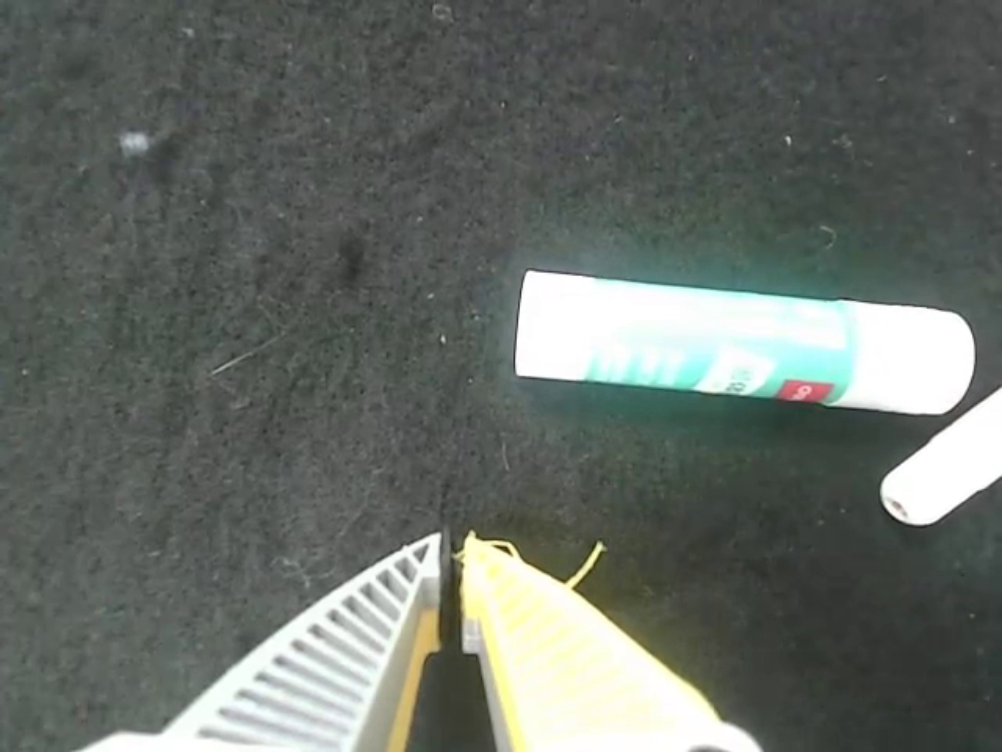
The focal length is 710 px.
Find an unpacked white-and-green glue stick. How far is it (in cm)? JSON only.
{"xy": [736, 342], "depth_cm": 11.6}
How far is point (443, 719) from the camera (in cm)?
11.2
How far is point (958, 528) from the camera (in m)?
0.134
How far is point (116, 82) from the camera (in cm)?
14.1
